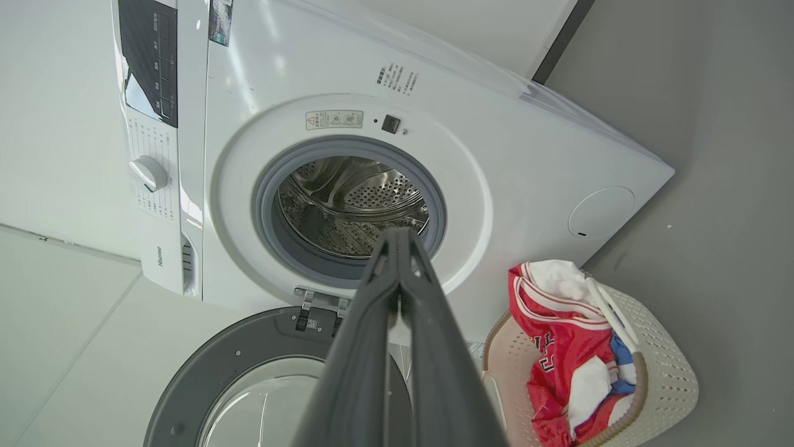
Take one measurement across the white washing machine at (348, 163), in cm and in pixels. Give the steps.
True size ~ 83.1 cm
Opposite edges: (128, 137), (648, 199)
Apparent size = sqrt((648 - 128)**2 + (199 - 137)**2) = 524 px
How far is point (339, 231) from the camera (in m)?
0.95
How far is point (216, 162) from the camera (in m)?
0.45
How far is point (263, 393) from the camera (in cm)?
53.2
